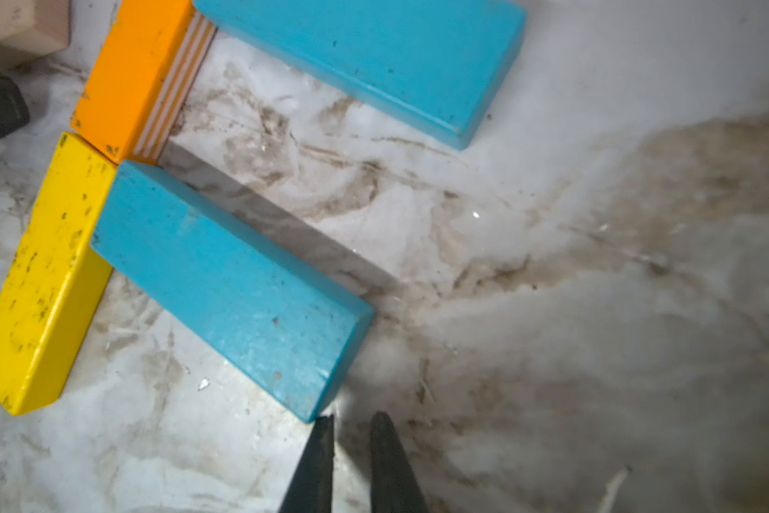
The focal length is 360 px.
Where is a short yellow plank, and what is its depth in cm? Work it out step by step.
Location: (56, 279)
Opposite edges: (6, 409), (104, 157)
Apparent size = sqrt((104 - 6)**2 + (409 - 157)**2) = 270 px
Actual size ~ 9.0 cm
Distance = focal length * actual size / apparent size = 360 * 9.0 / 270 = 12.0 cm
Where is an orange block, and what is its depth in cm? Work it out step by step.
Location: (161, 35)
Opposite edges: (118, 10), (207, 48)
Apparent size = sqrt((207 - 118)**2 + (48 - 10)**2) = 97 px
Actual size ~ 3.0 cm
Distance = focal length * actual size / apparent size = 360 * 3.0 / 97 = 11.1 cm
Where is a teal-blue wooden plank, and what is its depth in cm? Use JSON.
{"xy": [402, 35], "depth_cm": 8.6}
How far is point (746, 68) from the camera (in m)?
0.076
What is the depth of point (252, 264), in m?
0.096
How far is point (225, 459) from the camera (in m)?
0.112
